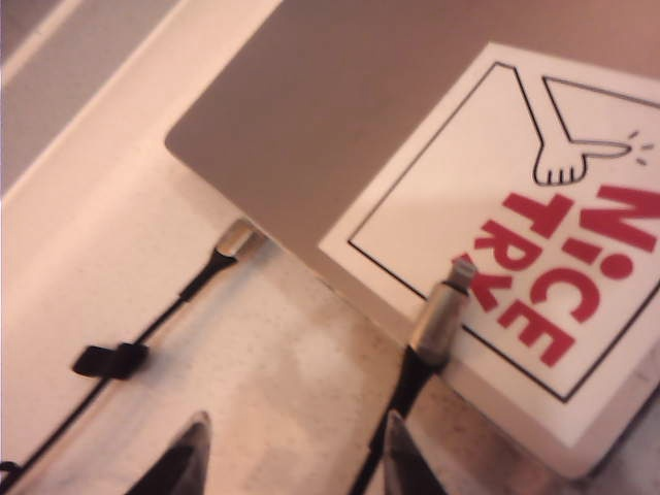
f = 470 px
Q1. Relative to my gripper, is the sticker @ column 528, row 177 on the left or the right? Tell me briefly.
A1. Pretty sure it's right.

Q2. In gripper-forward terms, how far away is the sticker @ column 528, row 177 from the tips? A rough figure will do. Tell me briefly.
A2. About 6 cm.

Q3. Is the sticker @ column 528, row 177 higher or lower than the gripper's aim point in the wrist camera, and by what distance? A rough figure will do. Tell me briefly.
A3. Roughly 3 cm up.

